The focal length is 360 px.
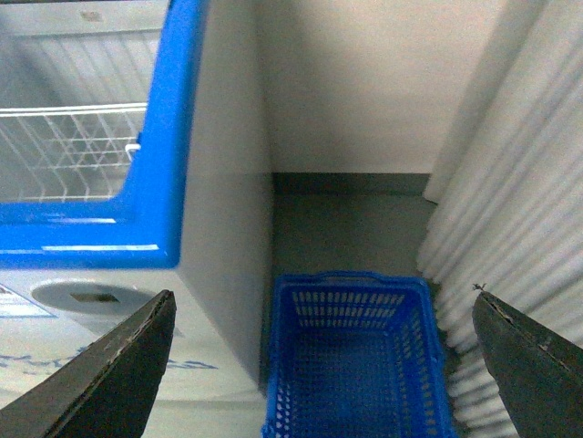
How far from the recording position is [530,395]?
79 mm

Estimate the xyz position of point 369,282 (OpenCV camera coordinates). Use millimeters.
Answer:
(152, 116, 713)

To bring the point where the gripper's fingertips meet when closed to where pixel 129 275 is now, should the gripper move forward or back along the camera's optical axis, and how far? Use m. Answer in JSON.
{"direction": "forward", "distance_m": 0.158}

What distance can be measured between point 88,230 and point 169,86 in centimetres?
12.8

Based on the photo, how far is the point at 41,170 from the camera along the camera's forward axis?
2.019 feet

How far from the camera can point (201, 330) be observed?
0.36 metres

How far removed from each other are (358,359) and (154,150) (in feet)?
2.22

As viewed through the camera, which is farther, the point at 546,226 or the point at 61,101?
the point at 61,101

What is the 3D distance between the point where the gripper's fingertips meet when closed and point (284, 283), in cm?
62.6

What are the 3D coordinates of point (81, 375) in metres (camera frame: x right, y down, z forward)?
(-0.039, 0.029, 0.067)

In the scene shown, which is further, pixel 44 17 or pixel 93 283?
pixel 44 17

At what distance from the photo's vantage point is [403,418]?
28.54 inches

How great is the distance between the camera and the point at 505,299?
0.61 m

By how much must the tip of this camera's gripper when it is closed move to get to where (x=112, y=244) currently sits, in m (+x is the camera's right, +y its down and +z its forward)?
(-0.127, -0.009, 0.140)

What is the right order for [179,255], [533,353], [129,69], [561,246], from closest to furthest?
1. [533,353]
2. [179,255]
3. [561,246]
4. [129,69]

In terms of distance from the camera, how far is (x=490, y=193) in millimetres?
667

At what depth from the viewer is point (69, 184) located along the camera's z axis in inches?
25.77

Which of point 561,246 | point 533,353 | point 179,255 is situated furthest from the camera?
point 561,246

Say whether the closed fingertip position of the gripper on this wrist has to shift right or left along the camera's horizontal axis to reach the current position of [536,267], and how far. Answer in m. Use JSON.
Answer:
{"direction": "right", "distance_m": 0.341}

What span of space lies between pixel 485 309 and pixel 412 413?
0.72 meters

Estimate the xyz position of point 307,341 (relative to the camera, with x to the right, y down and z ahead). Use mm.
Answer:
(35, 264, 808)

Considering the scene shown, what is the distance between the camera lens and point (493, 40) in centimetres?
68.8

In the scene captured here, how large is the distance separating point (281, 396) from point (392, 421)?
23.6 centimetres

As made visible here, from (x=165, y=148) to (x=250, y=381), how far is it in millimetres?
447

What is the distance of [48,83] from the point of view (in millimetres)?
671

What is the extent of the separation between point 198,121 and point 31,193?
464mm

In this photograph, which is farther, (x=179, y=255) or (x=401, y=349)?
(x=401, y=349)
